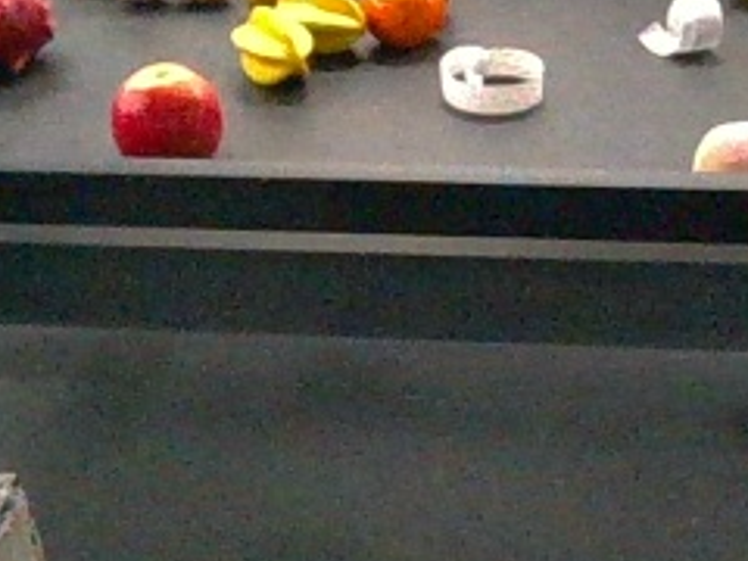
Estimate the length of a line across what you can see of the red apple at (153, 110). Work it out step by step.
Physical span: about 8.9 cm
Edge pixels: (113, 110), (219, 110)
Span in pixels = 219 - 113 = 106 px
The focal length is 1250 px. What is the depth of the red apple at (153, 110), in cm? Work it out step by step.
Depth = focal length * physical span / span in pixels = 1250 * 8.9 / 106 = 105.0 cm
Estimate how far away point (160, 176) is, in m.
0.905
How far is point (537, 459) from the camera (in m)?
0.743
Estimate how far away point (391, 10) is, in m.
1.275
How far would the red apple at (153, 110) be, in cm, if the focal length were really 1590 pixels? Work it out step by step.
Depth = focal length * physical span / span in pixels = 1590 * 8.9 / 106 = 133.5 cm
